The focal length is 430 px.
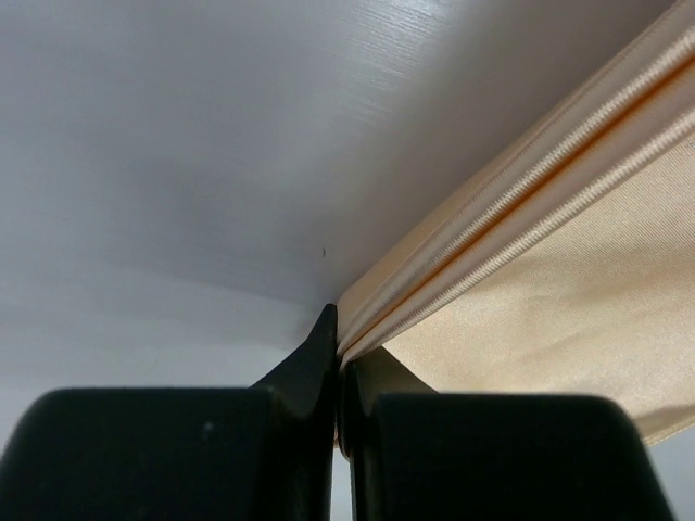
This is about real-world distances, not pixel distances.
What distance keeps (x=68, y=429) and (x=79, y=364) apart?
0.153 metres

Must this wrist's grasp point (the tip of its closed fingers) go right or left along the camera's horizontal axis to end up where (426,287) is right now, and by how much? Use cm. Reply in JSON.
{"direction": "right", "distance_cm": 2.0}

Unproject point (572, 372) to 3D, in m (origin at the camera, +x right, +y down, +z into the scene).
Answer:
(0.090, 0.044, 0.171)

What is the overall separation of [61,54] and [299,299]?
9.3 centimetres

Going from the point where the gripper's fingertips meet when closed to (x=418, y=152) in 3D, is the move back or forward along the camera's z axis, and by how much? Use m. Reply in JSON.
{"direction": "back", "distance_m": 0.031}

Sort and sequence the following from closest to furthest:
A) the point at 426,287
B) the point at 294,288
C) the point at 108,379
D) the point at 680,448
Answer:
the point at 426,287 → the point at 294,288 → the point at 108,379 → the point at 680,448

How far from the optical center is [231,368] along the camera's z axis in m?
0.168

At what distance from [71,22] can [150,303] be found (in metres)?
0.084

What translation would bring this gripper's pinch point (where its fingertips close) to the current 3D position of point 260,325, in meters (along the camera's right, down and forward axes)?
(-0.029, 0.004, 0.005)

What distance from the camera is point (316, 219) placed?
0.129 metres

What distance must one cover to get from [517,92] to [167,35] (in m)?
0.086

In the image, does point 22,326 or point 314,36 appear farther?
point 22,326

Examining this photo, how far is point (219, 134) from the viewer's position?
111mm

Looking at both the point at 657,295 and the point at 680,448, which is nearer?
the point at 657,295

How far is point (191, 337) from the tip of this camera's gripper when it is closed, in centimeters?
5.5

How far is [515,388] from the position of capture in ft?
0.571

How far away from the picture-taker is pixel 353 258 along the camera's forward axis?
139 mm

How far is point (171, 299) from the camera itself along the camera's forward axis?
14.4cm

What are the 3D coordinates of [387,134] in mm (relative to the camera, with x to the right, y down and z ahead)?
(10, -34, 114)

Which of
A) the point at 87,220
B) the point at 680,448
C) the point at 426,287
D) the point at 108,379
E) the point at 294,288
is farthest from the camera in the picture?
the point at 680,448

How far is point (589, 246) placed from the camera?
0.428ft

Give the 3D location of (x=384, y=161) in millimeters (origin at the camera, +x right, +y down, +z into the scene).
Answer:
(10, -28, 119)

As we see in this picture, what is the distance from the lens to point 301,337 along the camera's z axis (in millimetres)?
159

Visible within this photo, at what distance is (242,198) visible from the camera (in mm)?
122

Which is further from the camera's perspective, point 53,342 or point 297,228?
point 53,342

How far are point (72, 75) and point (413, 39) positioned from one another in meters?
0.081

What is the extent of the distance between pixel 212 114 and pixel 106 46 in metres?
0.026
